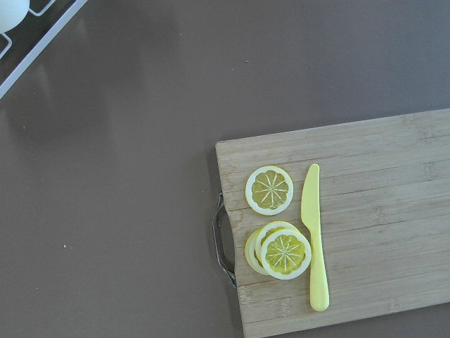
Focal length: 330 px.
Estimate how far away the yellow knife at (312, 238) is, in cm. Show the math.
Actual size ≈ 16.6 cm
Opposite edges: (308, 169), (318, 310)
Size in pixels = √((318 − 308)² + (310 − 169)²) = 141 px
Distance = focal length × actual size / size in pixels = 330 × 16.6 / 141 = 38.9 cm
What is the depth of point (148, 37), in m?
0.412
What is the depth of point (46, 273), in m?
0.388
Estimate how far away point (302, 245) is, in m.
0.377
